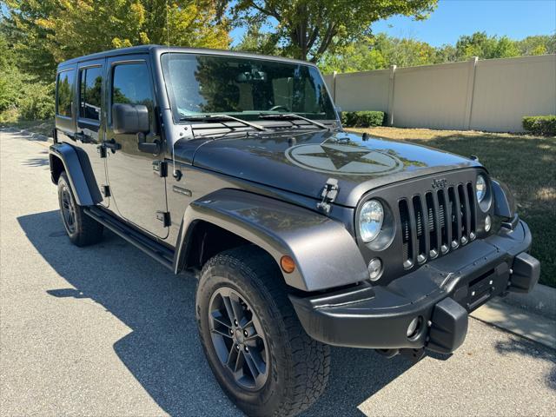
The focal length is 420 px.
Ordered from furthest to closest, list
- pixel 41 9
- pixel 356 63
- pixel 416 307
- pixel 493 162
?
1. pixel 356 63
2. pixel 41 9
3. pixel 493 162
4. pixel 416 307

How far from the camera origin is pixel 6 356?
2.83 meters

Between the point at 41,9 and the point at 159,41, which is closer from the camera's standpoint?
the point at 159,41

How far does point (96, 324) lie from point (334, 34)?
13.4 meters

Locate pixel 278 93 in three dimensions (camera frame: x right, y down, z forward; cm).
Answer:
(0, -93, 345)

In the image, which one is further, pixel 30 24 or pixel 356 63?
pixel 356 63

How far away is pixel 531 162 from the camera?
781cm

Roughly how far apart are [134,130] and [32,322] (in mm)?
1749

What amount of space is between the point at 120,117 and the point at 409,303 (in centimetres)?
202

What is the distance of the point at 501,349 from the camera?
290cm

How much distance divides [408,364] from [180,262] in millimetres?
1609

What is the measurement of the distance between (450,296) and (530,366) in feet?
4.03

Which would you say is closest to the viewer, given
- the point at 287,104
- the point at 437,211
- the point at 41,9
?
the point at 437,211

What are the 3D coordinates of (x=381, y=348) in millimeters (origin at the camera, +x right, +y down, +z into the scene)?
(464, 628, 1900)

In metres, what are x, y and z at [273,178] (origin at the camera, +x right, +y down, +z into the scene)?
(-0.02, -0.16, 2.22)

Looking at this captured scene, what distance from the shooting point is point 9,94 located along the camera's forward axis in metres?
27.5

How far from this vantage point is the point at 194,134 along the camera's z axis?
287 cm

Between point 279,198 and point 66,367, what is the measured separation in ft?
5.96

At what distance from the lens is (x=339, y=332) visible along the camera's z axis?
5.73ft

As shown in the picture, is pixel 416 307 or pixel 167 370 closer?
pixel 416 307

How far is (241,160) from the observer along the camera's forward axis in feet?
7.95

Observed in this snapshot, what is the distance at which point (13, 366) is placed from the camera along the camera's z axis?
2.73 m

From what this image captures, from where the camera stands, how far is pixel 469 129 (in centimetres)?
1609
